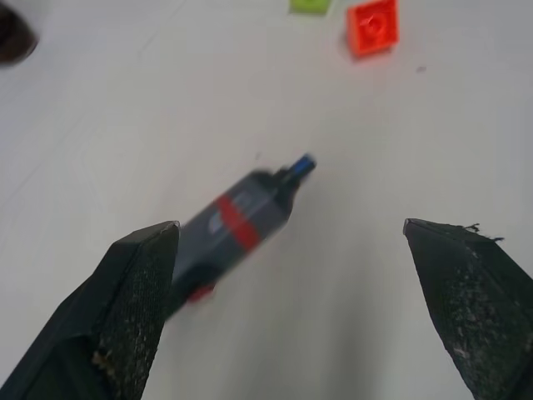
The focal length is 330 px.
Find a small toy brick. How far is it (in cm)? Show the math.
Location: (371, 21)
Edges: (348, 29), (397, 26)
Size in the image = sqrt((397 - 348)**2 + (29 - 26)**2) = 49 px
Real size ~ 3.3 cm
Depth = focal length * real size / size in the image = 330 * 3.3 / 49 = 22.2 cm
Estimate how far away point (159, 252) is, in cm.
8.6
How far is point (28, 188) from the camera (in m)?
0.244
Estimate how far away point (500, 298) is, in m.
0.063
